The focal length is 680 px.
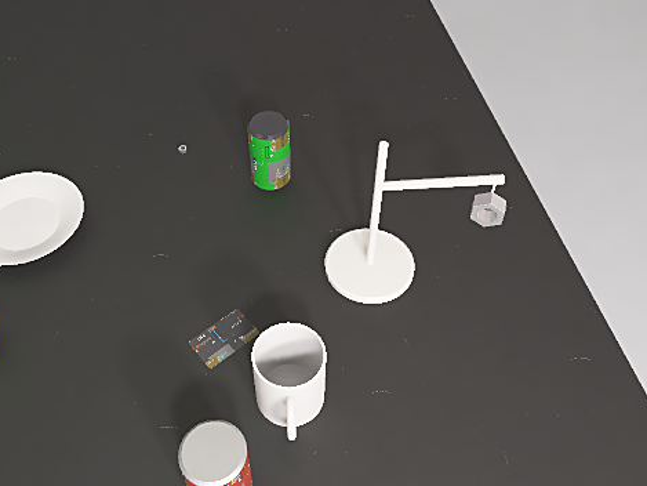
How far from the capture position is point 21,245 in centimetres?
104.3

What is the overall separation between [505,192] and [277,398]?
54.6cm

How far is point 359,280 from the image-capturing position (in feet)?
3.295

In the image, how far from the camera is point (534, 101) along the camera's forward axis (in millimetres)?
2631

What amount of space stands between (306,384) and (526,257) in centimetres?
43.7

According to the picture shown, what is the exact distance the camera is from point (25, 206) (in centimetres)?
109.2

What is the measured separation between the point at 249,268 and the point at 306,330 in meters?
0.213

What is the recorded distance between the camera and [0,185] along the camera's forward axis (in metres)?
1.100

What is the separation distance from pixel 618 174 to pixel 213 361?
191.4 centimetres

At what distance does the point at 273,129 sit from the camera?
3.428 ft

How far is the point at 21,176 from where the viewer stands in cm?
111.1

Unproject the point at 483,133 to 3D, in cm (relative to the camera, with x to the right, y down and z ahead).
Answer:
(28.6, -19.7, 122.7)

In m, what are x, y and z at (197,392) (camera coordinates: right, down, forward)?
(-0.165, 0.196, 0.905)

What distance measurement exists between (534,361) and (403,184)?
0.305m

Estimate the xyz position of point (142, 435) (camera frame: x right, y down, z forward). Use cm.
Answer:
(-22.8, 24.2, 86.7)

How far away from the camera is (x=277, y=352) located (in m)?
0.900

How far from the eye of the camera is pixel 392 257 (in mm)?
1032

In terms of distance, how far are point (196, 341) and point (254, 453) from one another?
17.9 cm
